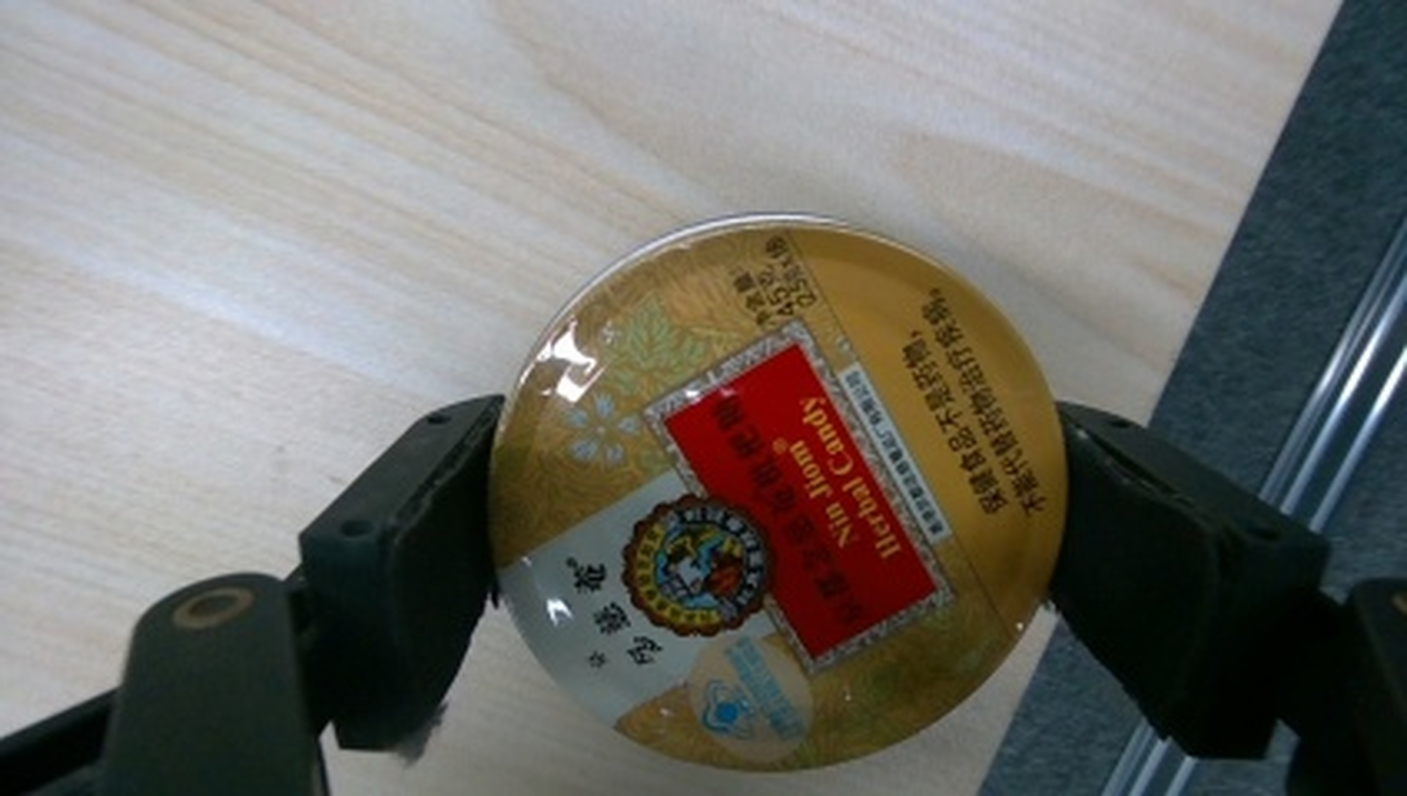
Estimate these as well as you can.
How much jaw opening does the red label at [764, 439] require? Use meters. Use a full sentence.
The width across the red label at [764, 439] works out to 0.013 meters.
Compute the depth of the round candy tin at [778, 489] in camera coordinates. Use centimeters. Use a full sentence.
The camera is separated from the round candy tin at [778, 489] by 7.4 centimeters.
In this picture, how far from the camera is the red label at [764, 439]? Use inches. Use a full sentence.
Measured from the camera, the red label at [764, 439] is 2.9 inches away.
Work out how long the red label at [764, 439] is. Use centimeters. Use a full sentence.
Measured end to end, the red label at [764, 439] is approximately 3.1 centimeters.
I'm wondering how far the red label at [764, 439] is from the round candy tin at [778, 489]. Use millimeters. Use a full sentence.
Measured in 3D, the distance from the round candy tin at [778, 489] to the red label at [764, 439] is 5 millimeters.
